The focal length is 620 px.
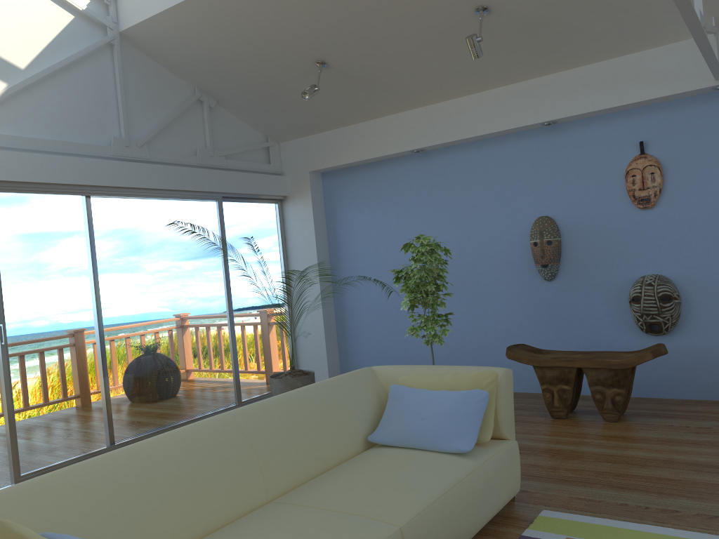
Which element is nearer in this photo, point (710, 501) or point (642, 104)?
point (710, 501)

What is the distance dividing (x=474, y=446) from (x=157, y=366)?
125 inches

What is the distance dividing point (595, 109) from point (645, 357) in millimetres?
1875

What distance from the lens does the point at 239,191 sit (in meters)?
5.85

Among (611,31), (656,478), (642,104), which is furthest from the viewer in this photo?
(642,104)

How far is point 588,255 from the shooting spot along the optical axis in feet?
16.2

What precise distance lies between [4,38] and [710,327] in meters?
5.36

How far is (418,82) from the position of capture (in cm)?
513

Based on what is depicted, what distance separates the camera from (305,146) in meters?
6.25

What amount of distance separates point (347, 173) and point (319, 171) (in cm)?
31

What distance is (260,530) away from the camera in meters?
2.12

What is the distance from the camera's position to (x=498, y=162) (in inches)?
210

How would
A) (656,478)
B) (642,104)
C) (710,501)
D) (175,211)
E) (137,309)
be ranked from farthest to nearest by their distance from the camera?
(175,211), (137,309), (642,104), (656,478), (710,501)

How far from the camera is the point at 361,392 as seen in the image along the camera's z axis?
125 inches

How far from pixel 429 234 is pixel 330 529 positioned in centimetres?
393

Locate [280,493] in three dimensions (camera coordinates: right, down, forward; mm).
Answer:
(-321, 910, 2527)

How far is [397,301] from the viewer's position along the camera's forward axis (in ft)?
19.6

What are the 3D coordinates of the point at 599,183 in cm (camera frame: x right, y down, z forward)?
(188, -67, 486)

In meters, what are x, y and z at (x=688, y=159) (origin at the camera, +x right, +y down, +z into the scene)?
(2.38, -0.79, 4.50)

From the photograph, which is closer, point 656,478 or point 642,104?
point 656,478

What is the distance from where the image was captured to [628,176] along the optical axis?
4707mm

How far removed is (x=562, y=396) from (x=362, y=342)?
234 centimetres

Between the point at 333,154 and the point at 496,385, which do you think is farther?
the point at 333,154
